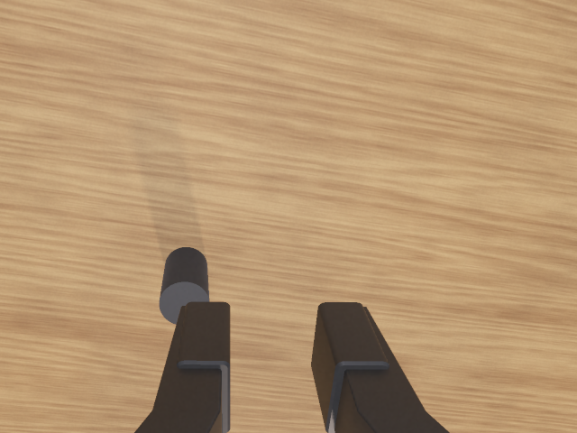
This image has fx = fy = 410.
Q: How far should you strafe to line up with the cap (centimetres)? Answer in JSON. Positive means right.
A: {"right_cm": -2.6}
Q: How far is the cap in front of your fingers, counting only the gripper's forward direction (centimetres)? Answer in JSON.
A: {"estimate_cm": 4.6}
